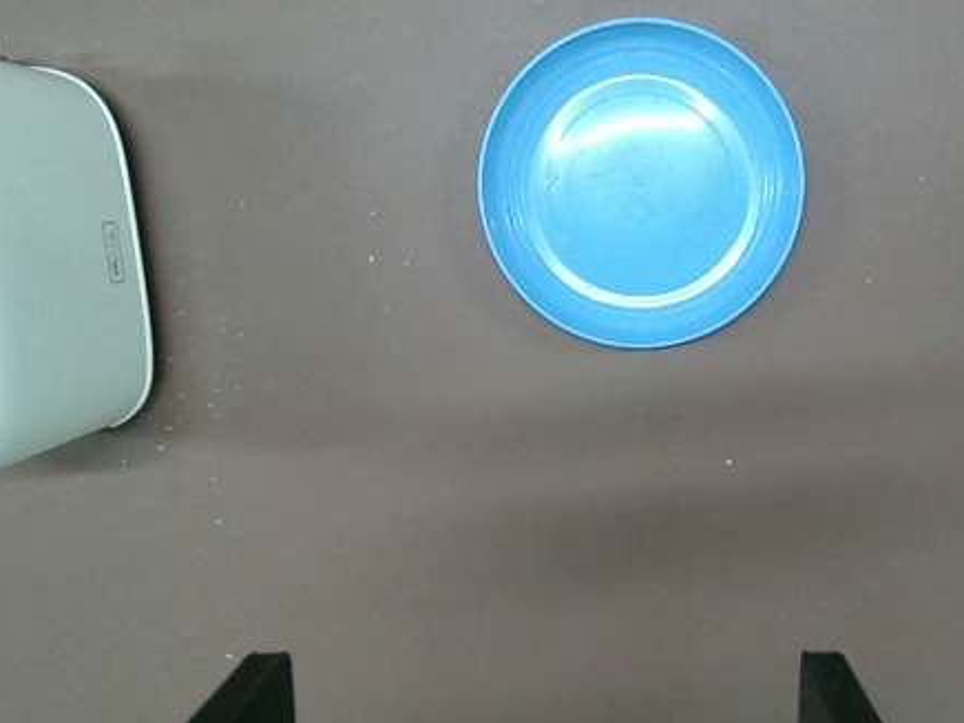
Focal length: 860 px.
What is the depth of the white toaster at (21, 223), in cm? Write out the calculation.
Actual size: about 21.7 cm
Edges: (21, 67), (21, 458)
Apparent size = 458 - 67 = 391 px
Distance from the camera = focal length * actual size / apparent size = 860 * 21.7 / 391 = 47.7 cm
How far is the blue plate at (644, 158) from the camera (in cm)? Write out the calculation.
Actual size: about 19.9 cm
Edges: (526, 298), (757, 67)
Apparent size = sqrt((757 - 526)^2 + (298 - 67)^2) = 327 px
Distance from the camera = focal length * actual size / apparent size = 860 * 19.9 / 327 = 52.3 cm
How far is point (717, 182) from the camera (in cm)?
53.8
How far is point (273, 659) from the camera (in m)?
0.14
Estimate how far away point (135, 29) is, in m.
0.54
